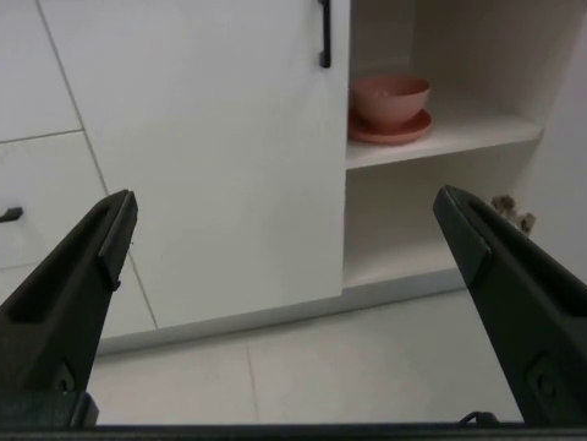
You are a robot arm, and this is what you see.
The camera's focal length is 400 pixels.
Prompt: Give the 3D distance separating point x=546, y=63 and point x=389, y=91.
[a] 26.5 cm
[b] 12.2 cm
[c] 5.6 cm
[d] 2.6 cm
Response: a

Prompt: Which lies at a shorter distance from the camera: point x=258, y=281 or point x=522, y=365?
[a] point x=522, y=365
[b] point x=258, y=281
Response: a

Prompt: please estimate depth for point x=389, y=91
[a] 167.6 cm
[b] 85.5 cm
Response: b

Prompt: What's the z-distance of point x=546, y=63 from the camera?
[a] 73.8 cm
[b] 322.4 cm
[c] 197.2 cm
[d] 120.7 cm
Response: a

